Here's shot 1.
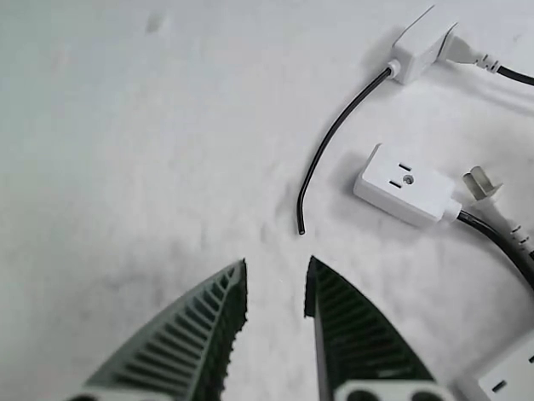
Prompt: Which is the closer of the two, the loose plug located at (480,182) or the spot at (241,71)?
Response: The loose plug located at (480,182)

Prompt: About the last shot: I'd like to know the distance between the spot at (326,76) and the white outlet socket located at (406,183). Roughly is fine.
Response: 11 centimeters

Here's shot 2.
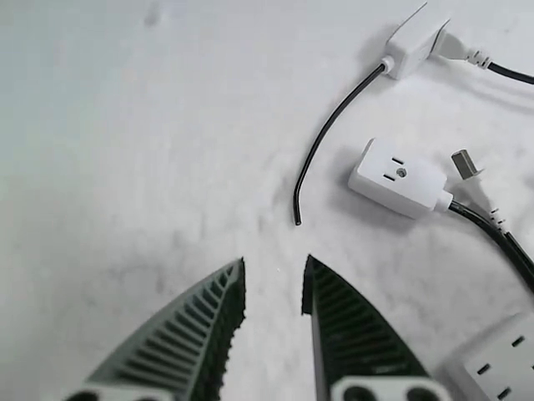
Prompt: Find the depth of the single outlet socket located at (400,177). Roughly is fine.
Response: 22 centimeters

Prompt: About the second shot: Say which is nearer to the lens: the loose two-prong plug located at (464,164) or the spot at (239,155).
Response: The loose two-prong plug located at (464,164)

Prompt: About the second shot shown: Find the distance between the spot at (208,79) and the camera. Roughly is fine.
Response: 28 centimeters

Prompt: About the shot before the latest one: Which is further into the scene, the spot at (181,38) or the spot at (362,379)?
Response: The spot at (181,38)

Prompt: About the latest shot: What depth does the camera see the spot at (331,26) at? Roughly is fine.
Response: 29 centimeters

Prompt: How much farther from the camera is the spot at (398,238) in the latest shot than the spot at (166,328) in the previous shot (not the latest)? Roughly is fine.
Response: 13 centimeters

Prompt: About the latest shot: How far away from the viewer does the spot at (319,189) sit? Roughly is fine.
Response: 24 centimeters

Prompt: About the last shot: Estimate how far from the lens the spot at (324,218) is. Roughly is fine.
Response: 23 centimeters

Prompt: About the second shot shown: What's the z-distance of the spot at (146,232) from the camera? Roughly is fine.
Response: 23 centimeters

